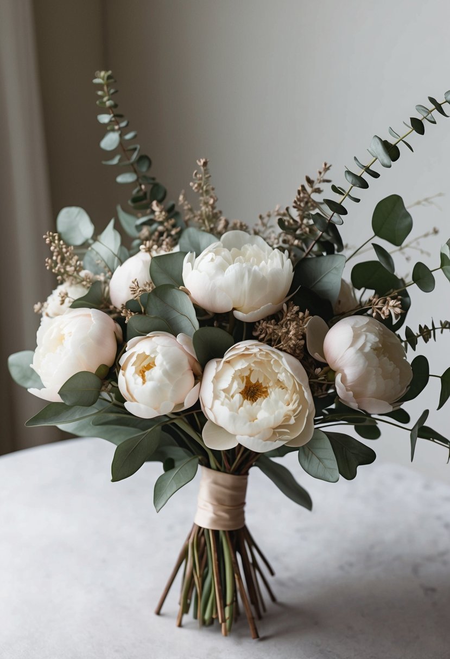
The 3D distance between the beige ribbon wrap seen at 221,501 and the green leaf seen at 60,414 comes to 18.3 centimeters.
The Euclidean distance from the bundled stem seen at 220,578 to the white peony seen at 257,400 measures 24.2 centimeters.
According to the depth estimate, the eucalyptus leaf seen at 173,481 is 82.9 centimeters from the camera.
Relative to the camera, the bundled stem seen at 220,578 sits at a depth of 91.3 centimeters.
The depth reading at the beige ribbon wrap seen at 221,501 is 90.6 centimeters.
